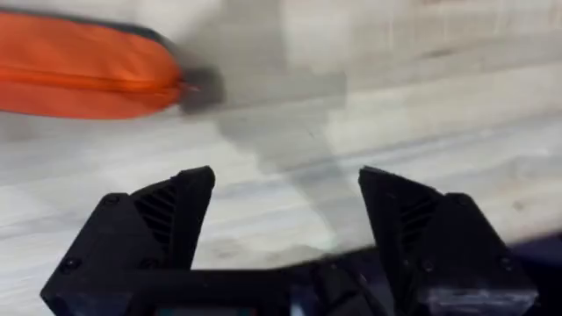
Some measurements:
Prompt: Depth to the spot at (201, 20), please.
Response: 32.2 cm.

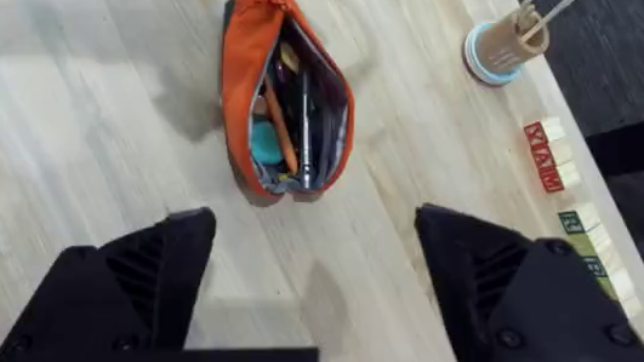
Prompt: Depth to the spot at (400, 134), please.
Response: 52.1 cm.

